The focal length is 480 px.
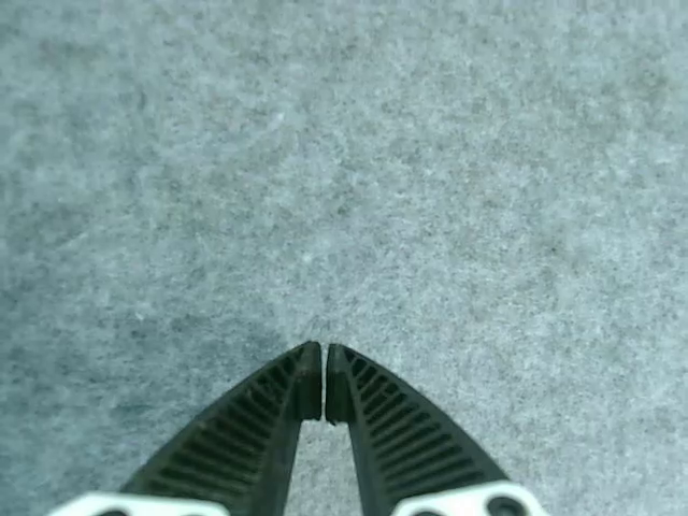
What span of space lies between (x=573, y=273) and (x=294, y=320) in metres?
0.104

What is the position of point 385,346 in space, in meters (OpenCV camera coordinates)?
(0.008, 0.029, 0.158)

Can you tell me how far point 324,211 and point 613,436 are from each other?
128 mm

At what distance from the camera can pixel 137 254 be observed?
0.146m

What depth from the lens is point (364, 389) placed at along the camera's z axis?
0.107 meters

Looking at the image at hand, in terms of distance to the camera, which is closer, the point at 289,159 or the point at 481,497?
the point at 481,497

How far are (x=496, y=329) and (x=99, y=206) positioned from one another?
0.134 metres

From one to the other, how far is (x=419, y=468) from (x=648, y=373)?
134 mm

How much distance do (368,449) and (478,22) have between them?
170mm

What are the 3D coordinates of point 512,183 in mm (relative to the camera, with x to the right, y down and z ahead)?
(57, -28, 181)

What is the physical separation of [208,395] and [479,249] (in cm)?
10.2

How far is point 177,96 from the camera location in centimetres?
15.9

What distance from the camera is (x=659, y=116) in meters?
0.204

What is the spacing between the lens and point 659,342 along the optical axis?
183 millimetres

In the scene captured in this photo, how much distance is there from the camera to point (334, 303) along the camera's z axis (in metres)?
0.157

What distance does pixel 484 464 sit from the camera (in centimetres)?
8.4

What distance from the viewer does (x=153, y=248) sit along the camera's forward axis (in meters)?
0.148

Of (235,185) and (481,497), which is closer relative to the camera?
(481,497)

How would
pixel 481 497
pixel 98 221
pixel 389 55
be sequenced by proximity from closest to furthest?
pixel 481 497 → pixel 98 221 → pixel 389 55

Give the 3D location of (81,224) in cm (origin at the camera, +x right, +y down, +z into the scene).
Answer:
(-8.3, -1.0, 14.5)

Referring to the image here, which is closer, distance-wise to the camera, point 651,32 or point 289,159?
point 289,159

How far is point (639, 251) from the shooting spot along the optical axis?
18.9 centimetres

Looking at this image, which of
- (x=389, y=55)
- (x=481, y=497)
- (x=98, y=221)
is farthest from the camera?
(x=389, y=55)
